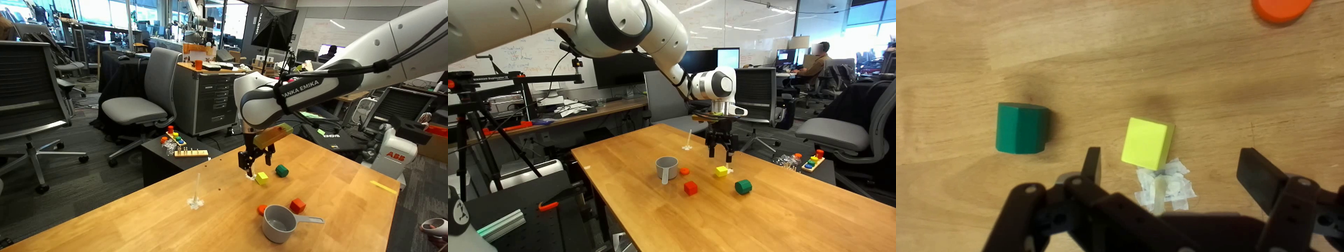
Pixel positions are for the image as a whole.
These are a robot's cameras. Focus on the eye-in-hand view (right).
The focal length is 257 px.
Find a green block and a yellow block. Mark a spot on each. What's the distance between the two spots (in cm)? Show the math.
Green block: at (1021, 128), depth ≈ 19.9 cm
Yellow block: at (1144, 143), depth ≈ 18.5 cm
Difference across the image ≈ 9.5 cm
Depth difference = 19.9 − 18.5 = 1.4 cm
Straight-line distance = √(difference across the image² + depth difference²) = √(9.5² + 1.4²) = 9.6 cm
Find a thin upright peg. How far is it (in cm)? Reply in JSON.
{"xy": [1159, 196], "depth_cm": 21.1}
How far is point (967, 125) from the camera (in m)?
0.25
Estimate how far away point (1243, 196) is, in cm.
20.4
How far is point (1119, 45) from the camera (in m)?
0.21
